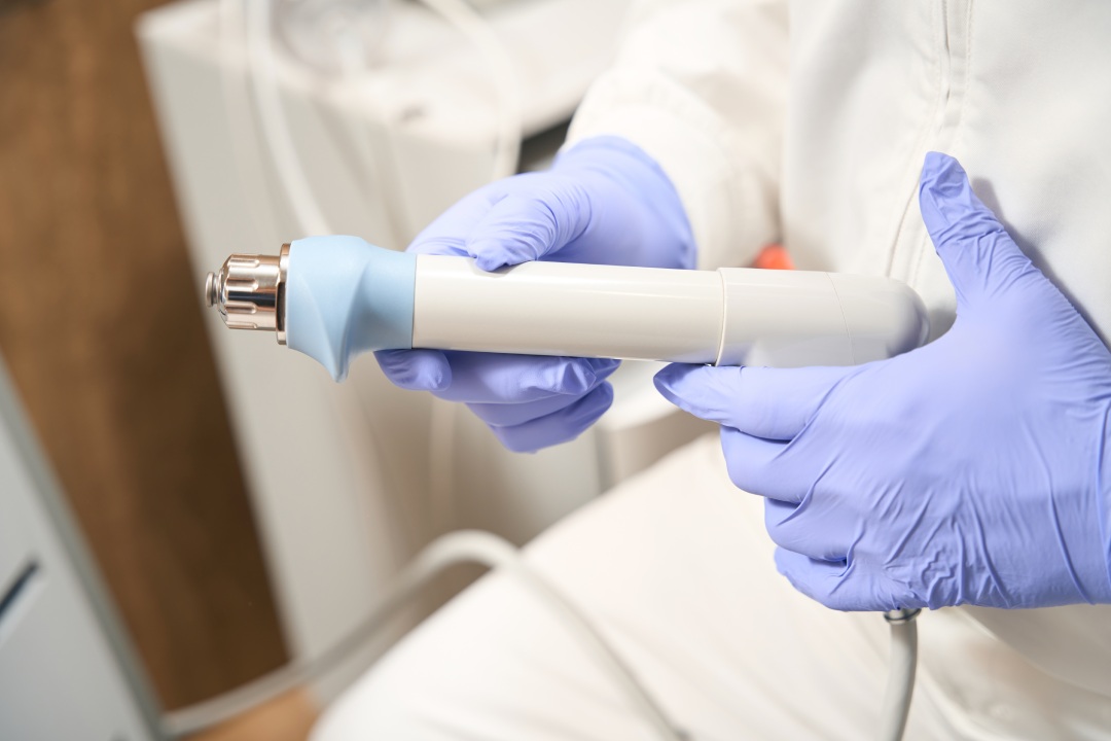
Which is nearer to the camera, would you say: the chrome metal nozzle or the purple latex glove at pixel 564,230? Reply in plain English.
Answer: Looking at the chrome metal nozzle and the purple latex glove at pixel 564,230, what sits nearer the lens is the chrome metal nozzle.
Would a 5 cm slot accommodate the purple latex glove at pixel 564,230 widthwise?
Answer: no
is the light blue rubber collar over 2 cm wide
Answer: yes
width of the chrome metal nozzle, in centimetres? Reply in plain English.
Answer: The span of the chrome metal nozzle from edge to edge is 2.4 cm.
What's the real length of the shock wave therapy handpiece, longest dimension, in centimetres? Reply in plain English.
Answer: Lengthwise, the shock wave therapy handpiece comes in at around 21.4 cm.
